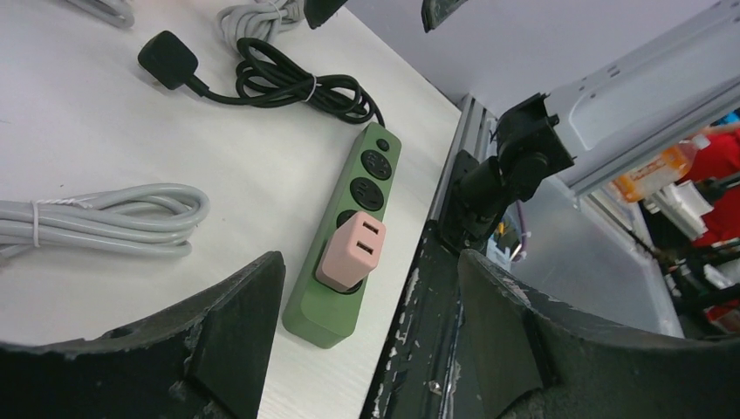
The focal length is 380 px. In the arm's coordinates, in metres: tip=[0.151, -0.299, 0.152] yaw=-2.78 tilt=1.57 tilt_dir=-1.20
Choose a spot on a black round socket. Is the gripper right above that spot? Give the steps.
Black round socket: pixel (373, 161)
Where the gripper would land: (253, 360)
Error right in the picture ≈ 0.071 m
Error up in the picture ≈ 0.200 m
Picture right, in the arm's axes = (cos(yaw), sin(yaw)) = (cos(-2.78), sin(-2.78)) = (-0.935, -0.354)
Picture up, in the arm's axes = (-sin(yaw), cos(yaw)) = (0.354, -0.935)
Move = error right × picture right + error up × picture up = 0.071 × (-0.935, -0.354) + 0.200 × (0.354, -0.935) = (0.004, -0.212) m
Target = tip + move = (0.151, -0.299) + (0.004, -0.212) = (0.155, -0.511) m
Length of the move = √(0.004² + (-0.212)²) = 0.212 m
Lined up (within 0.02 m)? 0.212 ≥ 0.02, so no
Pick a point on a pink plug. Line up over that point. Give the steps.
Pink plug: pixel (350, 257)
Where the gripper would land: (253, 360)
Error right in the picture ≈ 0.029 m
Error up in the picture ≈ 0.049 m
Picture right, in the arm's axes = (cos(yaw), sin(yaw)) = (cos(-2.78), sin(-2.78)) = (-0.935, -0.354)
Picture up, in the arm's axes = (-sin(yaw), cos(yaw)) = (0.354, -0.935)
Move = error right × picture right + error up × picture up = 0.029 × (-0.935, -0.354) + 0.049 × (0.354, -0.935) = (-0.010, -0.056) m
Target = tip + move = (0.151, -0.299) + (-0.010, -0.056) = (0.141, -0.355) m
Length of the move = √((-0.010)² + (-0.056)²) = 0.057 m
Lined up to begin with (within 0.02 m)? 0.057 ≥ 0.02, so no
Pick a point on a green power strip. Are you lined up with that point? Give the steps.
Green power strip: pixel (322, 310)
Where the gripper would land: (253, 360)
Error right in the picture ≈ 0.033 m
Error up in the picture ≈ 0.033 m
Picture right, in the arm's axes = (cos(yaw), sin(yaw)) = (cos(-2.78), sin(-2.78)) = (-0.935, -0.354)
Picture up, in the arm's axes = (-sin(yaw), cos(yaw)) = (0.354, -0.935)
Move = error right × picture right + error up × picture up = 0.033 × (-0.935, -0.354) + 0.033 × (0.354, -0.935) = (-0.019, -0.043) m
Target = tip + move = (0.151, -0.299) + (-0.019, -0.043) = (0.132, -0.342) m
Length of the move = √((-0.019)² + (-0.043)²) = 0.047 m
Lined up (within 0.02 m)? 0.047 ≥ 0.02, so no
